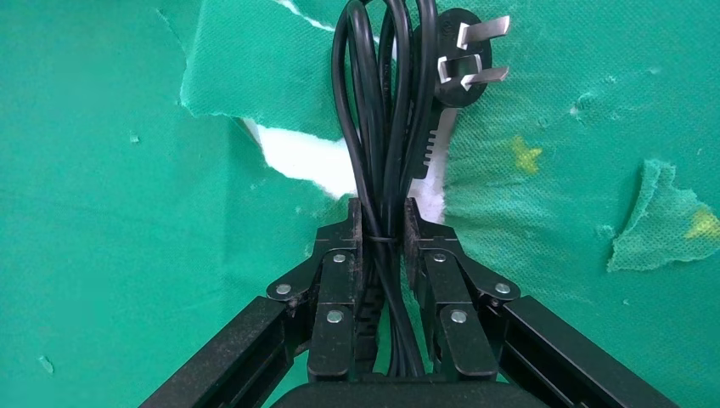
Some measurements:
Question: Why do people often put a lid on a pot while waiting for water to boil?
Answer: A lid keeps heat in, so the water boils sooner.

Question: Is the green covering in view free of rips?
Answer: No, the green covering is torn in places.

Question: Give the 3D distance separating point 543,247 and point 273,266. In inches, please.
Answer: 5.6 in

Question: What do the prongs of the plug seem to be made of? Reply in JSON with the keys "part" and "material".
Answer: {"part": "plug prongs", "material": "metal"}

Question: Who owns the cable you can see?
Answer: I can't tell who owns the cable from a photo.

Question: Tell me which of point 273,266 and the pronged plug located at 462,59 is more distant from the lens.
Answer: Point 273,266

